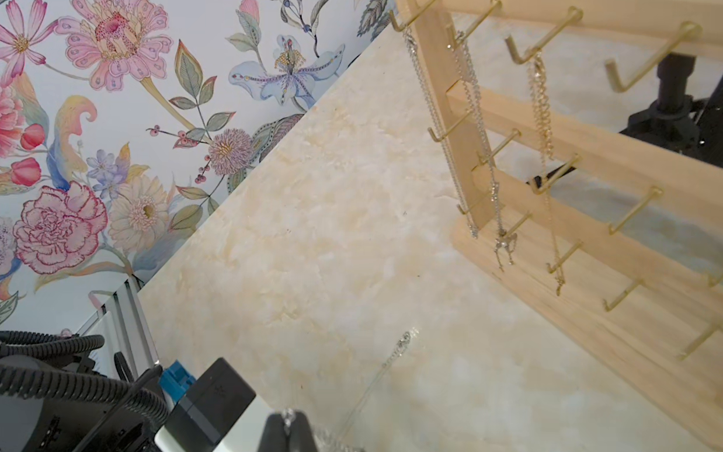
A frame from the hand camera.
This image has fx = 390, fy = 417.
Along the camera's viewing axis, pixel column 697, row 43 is 6.4 in out.
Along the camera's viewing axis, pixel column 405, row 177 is 21.2 in out.
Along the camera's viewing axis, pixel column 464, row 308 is 16.4 in out.
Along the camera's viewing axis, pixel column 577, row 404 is 13.6 in out.
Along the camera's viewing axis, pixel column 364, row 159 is 23.0 in out.
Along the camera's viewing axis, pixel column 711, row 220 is 8.5 in out.
